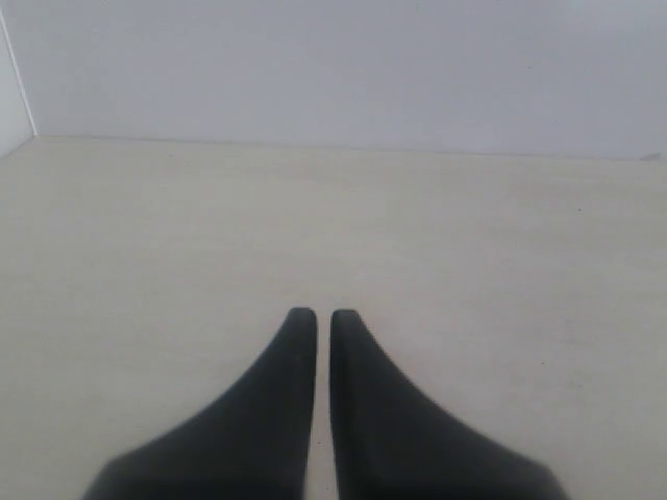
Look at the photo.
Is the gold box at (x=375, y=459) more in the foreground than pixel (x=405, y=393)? I can't answer that: there isn't a gold box in the photo.
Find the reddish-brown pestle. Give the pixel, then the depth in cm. I can't tell, because I don't see any reddish-brown pestle.
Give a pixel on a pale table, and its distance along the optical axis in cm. (x=469, y=240), 49.4 cm
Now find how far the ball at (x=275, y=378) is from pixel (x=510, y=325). No ball in view, so I can't say.
